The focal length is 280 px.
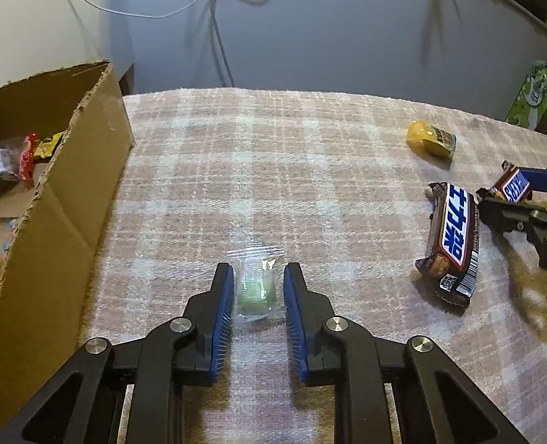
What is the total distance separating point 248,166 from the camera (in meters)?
0.169

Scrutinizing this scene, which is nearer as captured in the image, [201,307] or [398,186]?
[201,307]

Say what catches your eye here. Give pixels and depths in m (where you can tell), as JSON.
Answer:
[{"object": "green box", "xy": [535, 91]}, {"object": "cardboard box", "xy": [49, 206], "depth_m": 0.080}, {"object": "small clear-wrapped green candy", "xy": [259, 287]}]

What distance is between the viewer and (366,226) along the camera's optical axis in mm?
151

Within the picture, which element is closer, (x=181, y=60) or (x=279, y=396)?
(x=279, y=396)

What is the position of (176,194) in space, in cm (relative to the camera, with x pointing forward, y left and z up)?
(15.4, 5.6, 1.6)

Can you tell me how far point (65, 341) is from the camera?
0.087 m

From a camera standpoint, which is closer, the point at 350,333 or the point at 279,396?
the point at 350,333

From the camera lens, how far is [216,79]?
0.591m

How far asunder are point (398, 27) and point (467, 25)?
213 millimetres

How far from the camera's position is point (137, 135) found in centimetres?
18.2

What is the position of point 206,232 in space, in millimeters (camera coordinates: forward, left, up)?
(142, 35, -5)

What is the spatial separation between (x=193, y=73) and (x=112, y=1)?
265 mm

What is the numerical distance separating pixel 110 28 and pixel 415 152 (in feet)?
1.859

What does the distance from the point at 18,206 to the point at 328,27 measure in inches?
24.47

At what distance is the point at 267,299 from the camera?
0.120 meters

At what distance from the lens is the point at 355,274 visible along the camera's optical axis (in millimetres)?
134

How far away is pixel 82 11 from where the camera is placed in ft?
0.916
